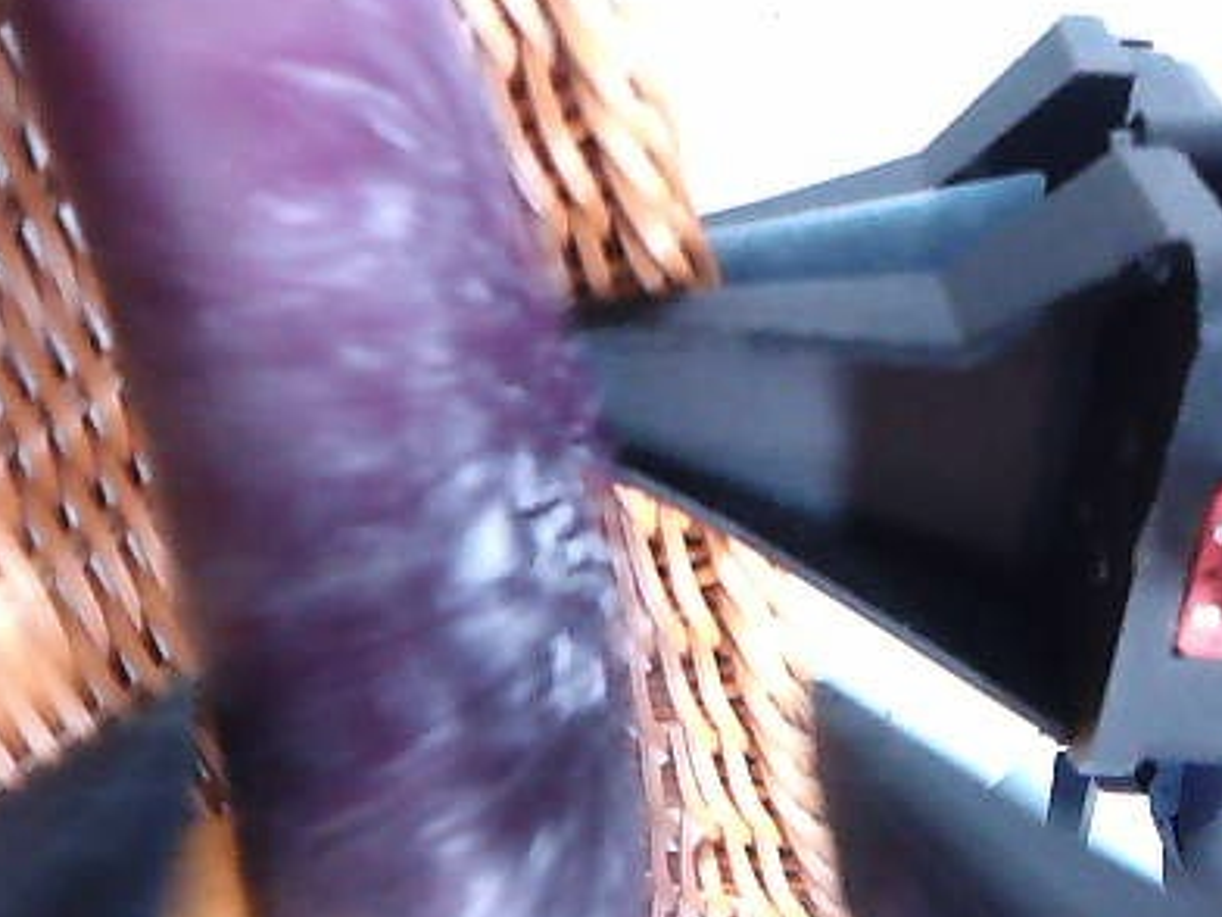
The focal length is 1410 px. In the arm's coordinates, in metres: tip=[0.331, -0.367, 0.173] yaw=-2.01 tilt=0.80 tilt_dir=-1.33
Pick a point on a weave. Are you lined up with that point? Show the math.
Weave: at (82, 497)
Spot straight below the gripper: (503, 716)
Error right in the image ≈ -0.007 m
Error up in the image ≈ 0.025 m
Image right, in the arm's axes = (cos(yaw), sin(yaw)) = (cos(-2.01), sin(-2.01)) = (-0.425, -0.905)
Image up, in the arm's axes = (-sin(yaw), cos(yaw)) = (0.905, -0.425)
Move = error right * image right + error up * image up = -0.007 * (-0.425, -0.905) + 0.025 * (0.905, -0.425) = (0.026, -0.004) m
Target = tip + move = (0.331, -0.367) + (0.026, -0.004) = (0.357, -0.371) m
Distance to move = sqrt(0.026^2 + (-0.004)^2) = 0.026 m
Lined up (within 0.02 m)? 0.026 >= 0.02, so no
